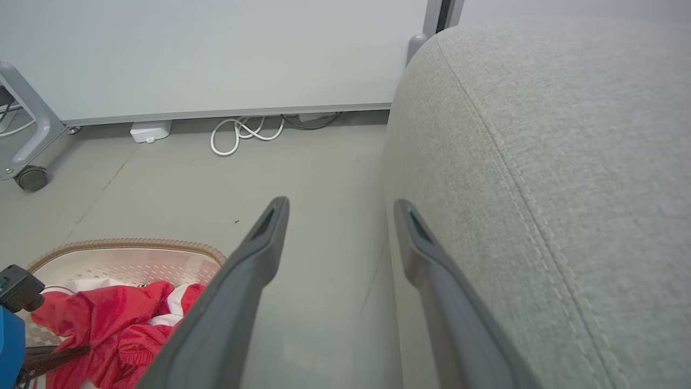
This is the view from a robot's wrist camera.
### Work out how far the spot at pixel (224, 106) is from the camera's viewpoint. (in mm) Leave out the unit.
661

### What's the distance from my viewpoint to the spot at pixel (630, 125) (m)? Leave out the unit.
0.139

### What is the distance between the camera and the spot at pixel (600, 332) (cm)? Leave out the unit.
9.3

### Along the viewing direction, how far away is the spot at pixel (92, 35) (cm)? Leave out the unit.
51.9

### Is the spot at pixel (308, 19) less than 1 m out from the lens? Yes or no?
Yes.

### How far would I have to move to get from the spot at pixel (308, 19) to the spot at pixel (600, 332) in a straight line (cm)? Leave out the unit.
60.9

